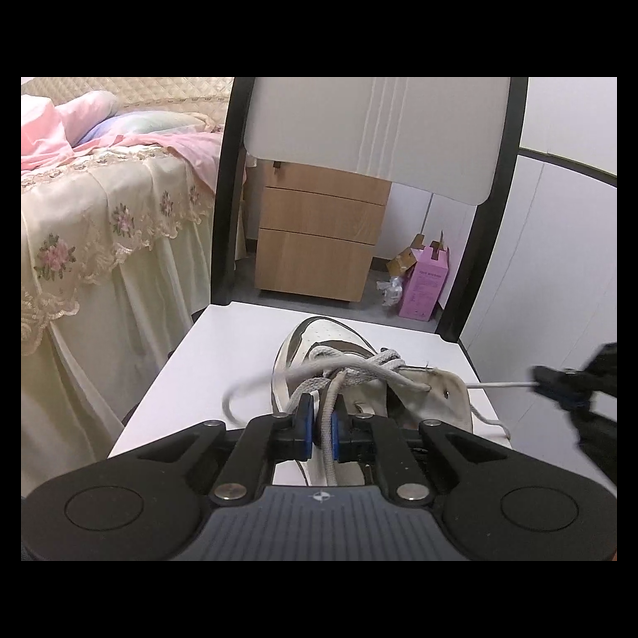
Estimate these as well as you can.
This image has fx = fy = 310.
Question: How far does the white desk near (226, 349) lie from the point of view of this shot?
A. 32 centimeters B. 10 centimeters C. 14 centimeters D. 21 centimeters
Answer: A

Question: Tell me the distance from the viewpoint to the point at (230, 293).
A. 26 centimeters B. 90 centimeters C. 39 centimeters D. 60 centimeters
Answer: C

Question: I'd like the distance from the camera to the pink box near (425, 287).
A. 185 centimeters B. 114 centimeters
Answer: B

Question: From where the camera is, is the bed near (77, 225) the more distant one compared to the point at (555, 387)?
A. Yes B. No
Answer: A

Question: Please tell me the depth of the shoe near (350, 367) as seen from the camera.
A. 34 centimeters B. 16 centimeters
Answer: B

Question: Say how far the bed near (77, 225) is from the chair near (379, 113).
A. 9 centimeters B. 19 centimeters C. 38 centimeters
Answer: C

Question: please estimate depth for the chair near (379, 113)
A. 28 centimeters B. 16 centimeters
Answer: A

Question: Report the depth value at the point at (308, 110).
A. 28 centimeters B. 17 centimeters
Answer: A

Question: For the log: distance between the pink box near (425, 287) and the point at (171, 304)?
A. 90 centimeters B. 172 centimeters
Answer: A

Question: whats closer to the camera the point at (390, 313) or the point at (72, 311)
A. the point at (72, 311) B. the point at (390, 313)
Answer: A

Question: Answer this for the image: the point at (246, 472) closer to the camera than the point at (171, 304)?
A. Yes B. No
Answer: A

